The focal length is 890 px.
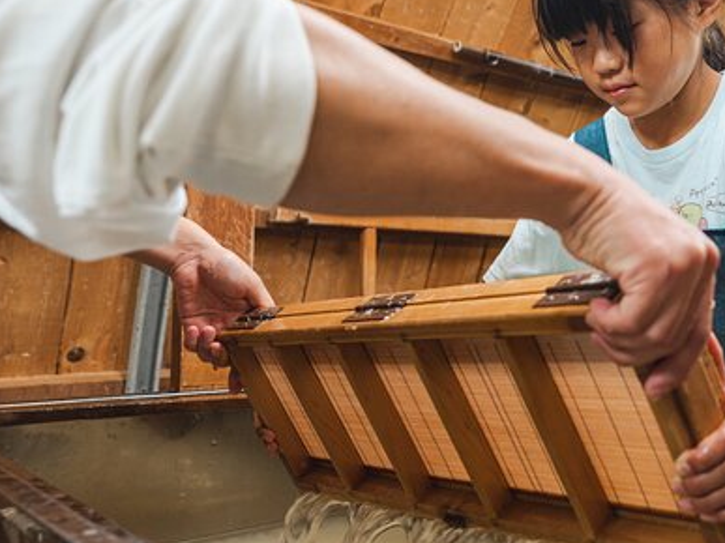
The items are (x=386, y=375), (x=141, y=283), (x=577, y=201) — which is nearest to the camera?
(x=577, y=201)

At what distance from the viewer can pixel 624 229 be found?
76 cm

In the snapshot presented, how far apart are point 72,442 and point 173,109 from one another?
172 centimetres

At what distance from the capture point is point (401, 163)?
2.27 feet

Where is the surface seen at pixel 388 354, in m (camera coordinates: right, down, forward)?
(0.04, 0.13, 1.42)

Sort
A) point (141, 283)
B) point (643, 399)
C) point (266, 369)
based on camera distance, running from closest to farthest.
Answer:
point (643, 399), point (266, 369), point (141, 283)

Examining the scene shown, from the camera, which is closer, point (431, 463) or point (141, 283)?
point (431, 463)

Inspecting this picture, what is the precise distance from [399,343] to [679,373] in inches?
21.0

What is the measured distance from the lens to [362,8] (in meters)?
4.04

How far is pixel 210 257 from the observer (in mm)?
1907

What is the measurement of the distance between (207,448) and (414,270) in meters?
2.54

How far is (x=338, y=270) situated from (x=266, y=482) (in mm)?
2222

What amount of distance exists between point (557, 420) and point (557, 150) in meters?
0.53

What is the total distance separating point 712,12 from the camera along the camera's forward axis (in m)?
1.68

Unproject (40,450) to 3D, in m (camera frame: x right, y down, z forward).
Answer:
(-0.73, 0.41, 2.17)

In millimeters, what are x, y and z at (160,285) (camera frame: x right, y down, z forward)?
(-822, 53, 3785)

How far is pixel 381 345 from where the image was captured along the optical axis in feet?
4.64

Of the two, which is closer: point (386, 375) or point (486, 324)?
point (486, 324)

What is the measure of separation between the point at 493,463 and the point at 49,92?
0.93m

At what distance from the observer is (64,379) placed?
3877mm

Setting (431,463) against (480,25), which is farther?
(480,25)

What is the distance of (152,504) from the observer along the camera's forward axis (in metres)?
2.23

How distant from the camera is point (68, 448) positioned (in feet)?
7.21
